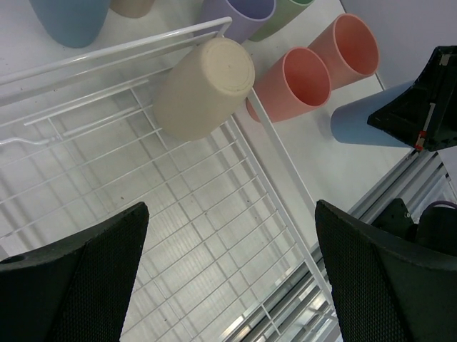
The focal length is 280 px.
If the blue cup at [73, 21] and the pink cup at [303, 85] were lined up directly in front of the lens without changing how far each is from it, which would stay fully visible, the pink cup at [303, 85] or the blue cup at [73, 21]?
the blue cup
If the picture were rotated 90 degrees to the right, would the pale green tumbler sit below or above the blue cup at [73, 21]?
below
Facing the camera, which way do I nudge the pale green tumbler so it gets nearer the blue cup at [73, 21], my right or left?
right
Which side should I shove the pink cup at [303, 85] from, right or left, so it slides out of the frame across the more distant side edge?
right
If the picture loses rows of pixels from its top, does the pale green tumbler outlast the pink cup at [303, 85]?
no
